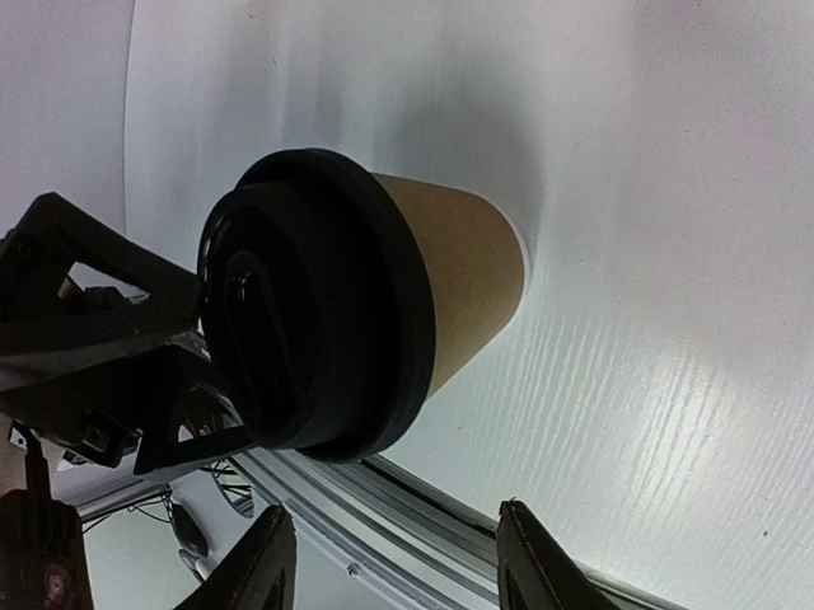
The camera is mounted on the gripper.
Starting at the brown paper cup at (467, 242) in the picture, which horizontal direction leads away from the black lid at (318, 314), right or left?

right

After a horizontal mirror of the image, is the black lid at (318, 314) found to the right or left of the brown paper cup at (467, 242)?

right

